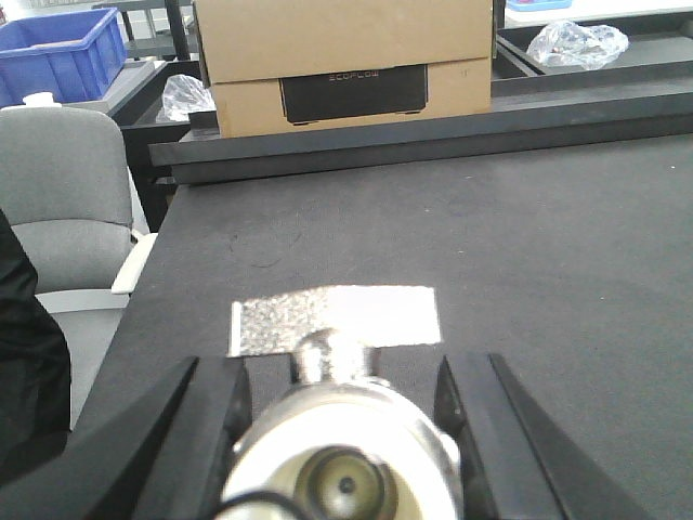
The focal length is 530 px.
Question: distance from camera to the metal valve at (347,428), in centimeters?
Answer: It's about 8.9 centimeters away.

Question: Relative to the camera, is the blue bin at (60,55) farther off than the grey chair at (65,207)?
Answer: Yes.

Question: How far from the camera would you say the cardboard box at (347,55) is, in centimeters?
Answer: Roughly 84.7 centimeters.

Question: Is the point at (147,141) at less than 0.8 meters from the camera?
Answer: No.

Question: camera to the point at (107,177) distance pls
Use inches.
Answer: It's 41.9 inches away.

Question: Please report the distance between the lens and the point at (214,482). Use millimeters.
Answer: I'd estimate 81 millimeters.

